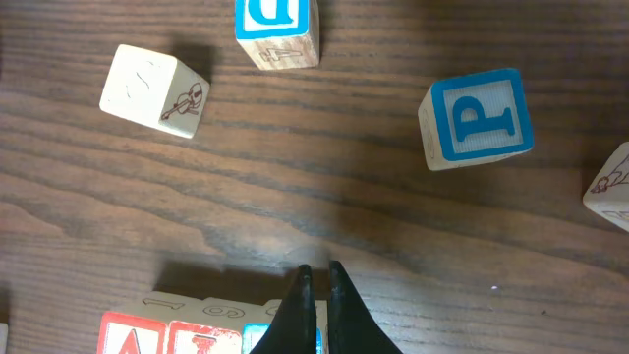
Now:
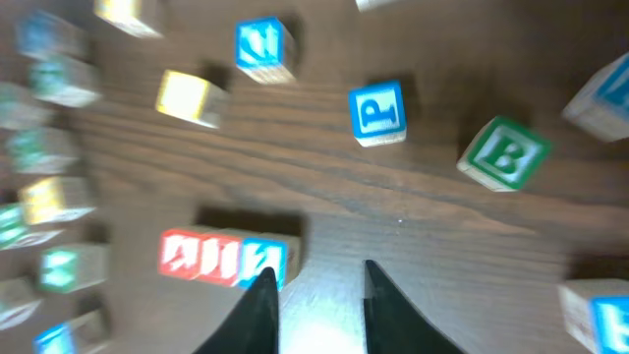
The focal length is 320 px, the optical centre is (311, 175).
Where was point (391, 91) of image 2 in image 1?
[505, 86]
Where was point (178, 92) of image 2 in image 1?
[128, 78]
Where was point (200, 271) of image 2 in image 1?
out of view
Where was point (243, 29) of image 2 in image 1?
out of view
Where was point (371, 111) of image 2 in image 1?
[472, 117]
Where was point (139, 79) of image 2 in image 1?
[67, 60]
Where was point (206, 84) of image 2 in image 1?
[177, 64]
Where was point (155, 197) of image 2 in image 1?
[91, 244]
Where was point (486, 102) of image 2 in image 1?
[624, 106]
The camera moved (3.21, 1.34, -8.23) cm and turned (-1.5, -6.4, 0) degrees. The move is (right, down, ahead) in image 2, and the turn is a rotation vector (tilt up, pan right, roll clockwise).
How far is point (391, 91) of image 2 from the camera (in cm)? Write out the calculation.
Same point in image 1: (505, 86)
Lens distortion: small
Corrected for the turn = (505, 86) rotated by (1.5, 6.4, 0) degrees = (560, 69)
Parallax in x = 560 - 391 = 169 px
Pixels from centre = 560 - 311 = 249 px
Depth = (focal length * move right - pixels from centre * move ahead) / parallax = (320 * 3.21 - 249 * (-8.23)) / 169 = (1027.2 - (-2049.27)) / 169 = 3076.47 / 169 = 18.2 cm
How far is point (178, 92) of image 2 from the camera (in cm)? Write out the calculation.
Same point in image 1: (128, 78)
Lens distortion: small
Corrected for the turn = (128, 78) rotated by (1.5, 6.4, 0) degrees = (172, 74)
Parallax in y = 74 - 92 = -18 px
Pixels from centre = 74 - 175 = -101 px
Depth = (focal length * move down - pixels from centre * move ahead) / parallax = (320 * 1.34 - (-101) * (-8.23)) / (-18) = (428.8 - 831.23) / (-18) = -402.43 / (-18) = 22.4 cm
